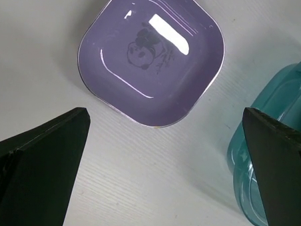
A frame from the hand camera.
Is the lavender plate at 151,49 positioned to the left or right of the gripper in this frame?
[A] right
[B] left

[B] left

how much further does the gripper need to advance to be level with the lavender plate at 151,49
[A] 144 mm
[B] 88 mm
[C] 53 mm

[A] 144 mm

